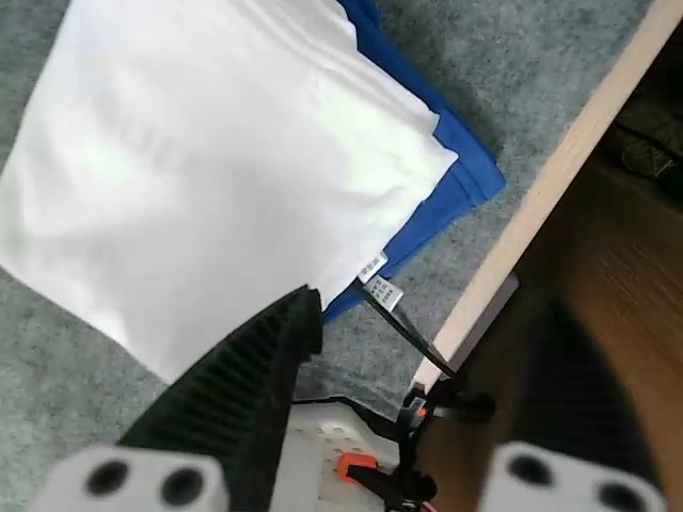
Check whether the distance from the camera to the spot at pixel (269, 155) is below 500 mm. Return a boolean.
true

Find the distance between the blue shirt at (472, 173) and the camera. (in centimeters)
around 20.2 cm

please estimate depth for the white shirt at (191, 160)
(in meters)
around 0.192 m

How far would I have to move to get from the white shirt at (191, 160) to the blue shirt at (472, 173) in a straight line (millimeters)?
around 115 mm

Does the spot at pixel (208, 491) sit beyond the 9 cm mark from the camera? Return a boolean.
false

